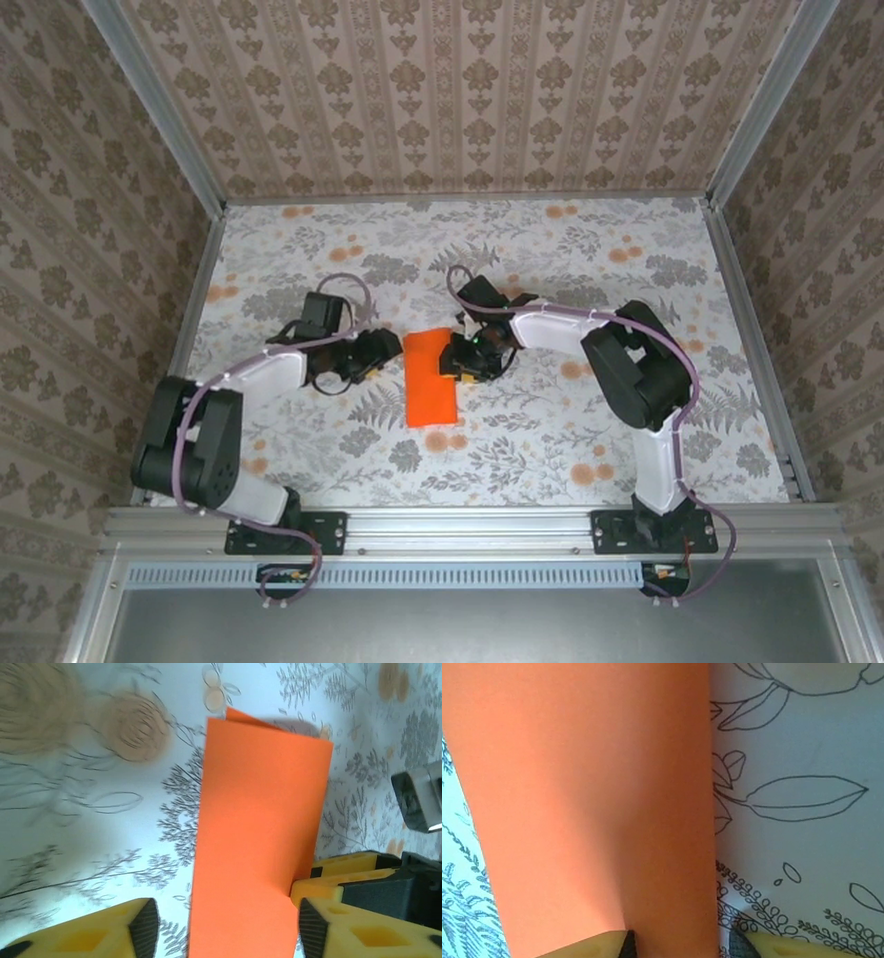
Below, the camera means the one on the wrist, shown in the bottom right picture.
1. Operator check: the paper at x=578, y=748 left or right of TCP?
left
2. How far forward along the gripper's pointing direction does the paper at x=578, y=748 sit relative to the gripper's fingertips? (in centimetres) Just the number.
0.9
